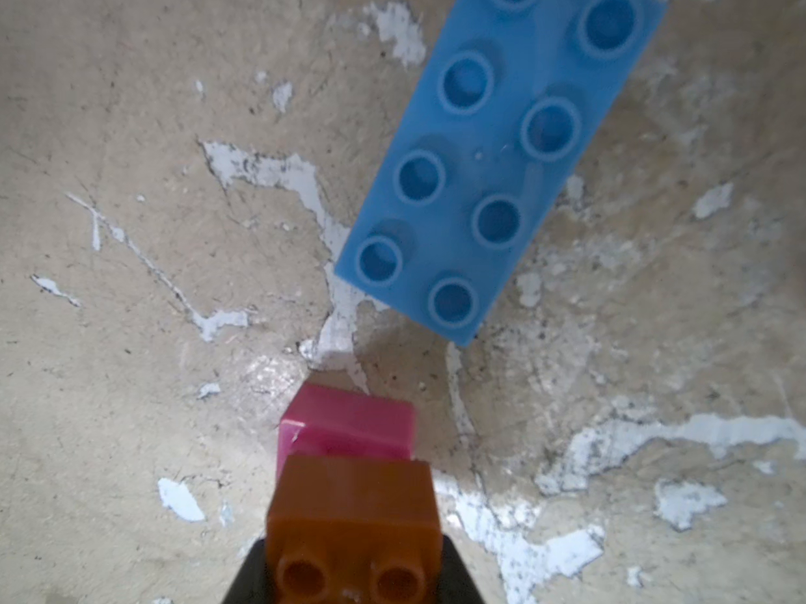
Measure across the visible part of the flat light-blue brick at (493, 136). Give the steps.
True size ≈ 3.1 cm
Edge pixels: (413, 94), (569, 176)
Size in the image = √((569 − 413)² + (176 − 94)²) = 176 px
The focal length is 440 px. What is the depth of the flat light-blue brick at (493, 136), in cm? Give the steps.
Distance = focal length × true size ÷ size in the image = 440 × 3.1 ÷ 176 = 7.8 cm
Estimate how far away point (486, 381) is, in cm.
11.2
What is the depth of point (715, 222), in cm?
9.3
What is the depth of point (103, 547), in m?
0.153
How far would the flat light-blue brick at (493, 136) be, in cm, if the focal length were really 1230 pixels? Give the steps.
Distance = focal length × true size ÷ size in the image = 1230 × 3.1 ÷ 176 = 21.7 cm
